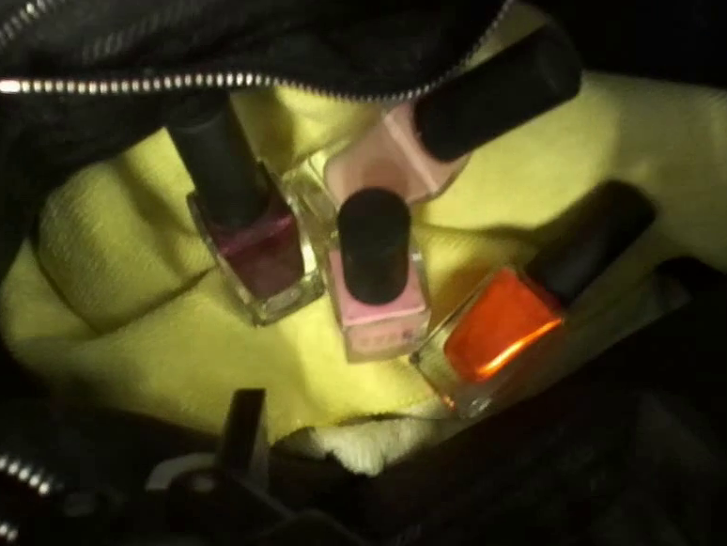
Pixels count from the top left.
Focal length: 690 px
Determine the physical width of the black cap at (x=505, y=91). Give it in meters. Approximately 0.017 meters.
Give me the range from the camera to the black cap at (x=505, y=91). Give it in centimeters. 16.3 centimeters, roughly.
